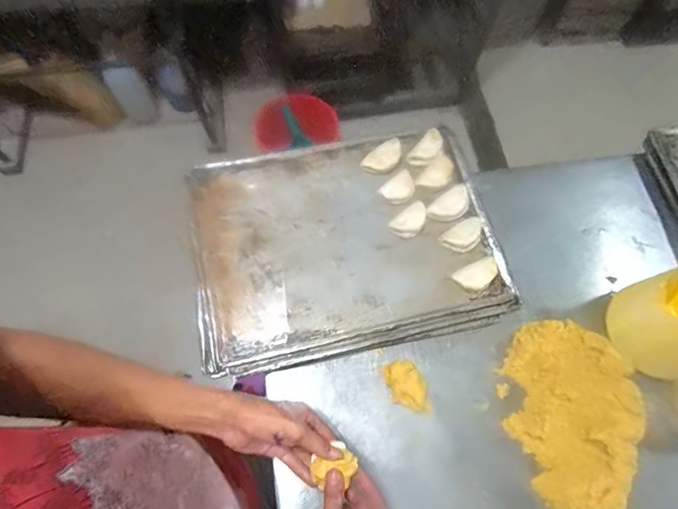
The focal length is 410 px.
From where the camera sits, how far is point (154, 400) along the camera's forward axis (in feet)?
1.337

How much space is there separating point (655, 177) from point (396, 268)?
1.677ft

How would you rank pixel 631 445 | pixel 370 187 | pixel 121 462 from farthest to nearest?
1. pixel 370 187
2. pixel 631 445
3. pixel 121 462

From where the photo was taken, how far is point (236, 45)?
166.5 cm

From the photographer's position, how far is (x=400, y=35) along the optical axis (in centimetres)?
161.1

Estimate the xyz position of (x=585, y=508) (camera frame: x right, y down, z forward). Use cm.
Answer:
(31.7, 32.6, 52.6)

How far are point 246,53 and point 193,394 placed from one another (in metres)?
1.622

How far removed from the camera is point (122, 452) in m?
0.324

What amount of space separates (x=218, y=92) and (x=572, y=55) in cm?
161.4

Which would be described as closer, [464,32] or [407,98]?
[464,32]

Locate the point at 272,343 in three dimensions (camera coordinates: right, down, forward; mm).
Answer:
(-96, 127, 585)

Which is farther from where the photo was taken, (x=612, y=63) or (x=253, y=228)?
(x=612, y=63)

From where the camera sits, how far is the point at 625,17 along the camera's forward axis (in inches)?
70.29

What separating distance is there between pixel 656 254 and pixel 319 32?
1.334m

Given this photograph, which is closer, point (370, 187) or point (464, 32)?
point (370, 187)

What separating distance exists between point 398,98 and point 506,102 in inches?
22.73

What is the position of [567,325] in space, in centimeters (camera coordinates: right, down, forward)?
(32.9, 10.2, 59.1)

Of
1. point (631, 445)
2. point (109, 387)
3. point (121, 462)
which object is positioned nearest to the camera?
point (121, 462)

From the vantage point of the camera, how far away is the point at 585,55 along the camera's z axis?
1.844 m

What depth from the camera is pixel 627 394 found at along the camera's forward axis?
554mm

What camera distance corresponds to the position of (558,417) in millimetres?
567

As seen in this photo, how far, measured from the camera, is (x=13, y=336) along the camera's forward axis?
36.0 centimetres

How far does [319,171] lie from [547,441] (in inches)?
20.78
